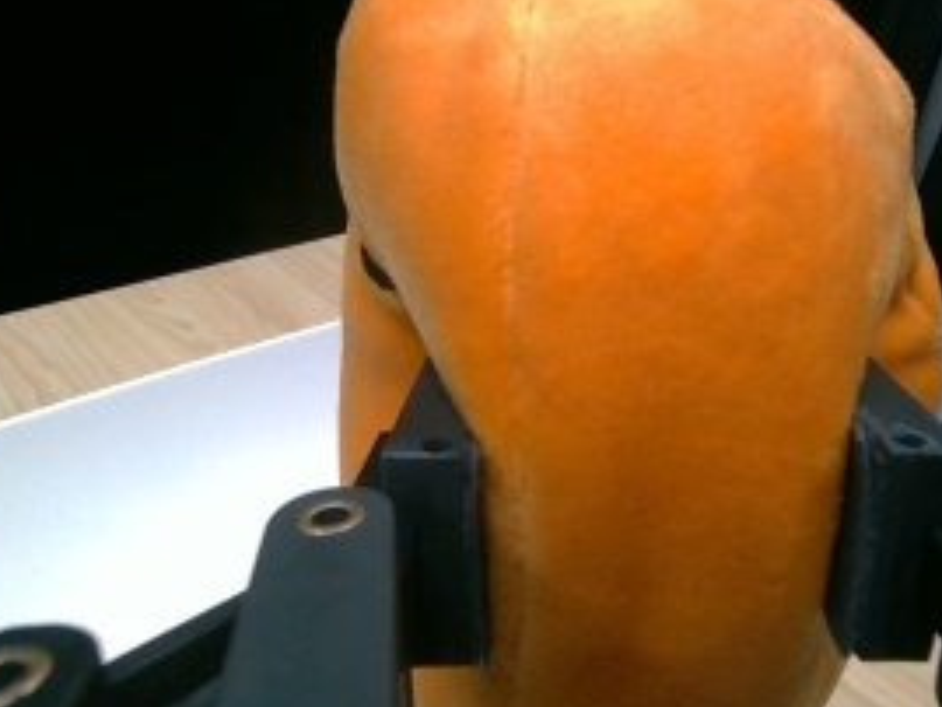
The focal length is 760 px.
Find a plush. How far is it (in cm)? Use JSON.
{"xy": [635, 250], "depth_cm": 6.8}
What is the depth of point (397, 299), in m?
0.092
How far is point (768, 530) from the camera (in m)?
0.076
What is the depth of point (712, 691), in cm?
8.1
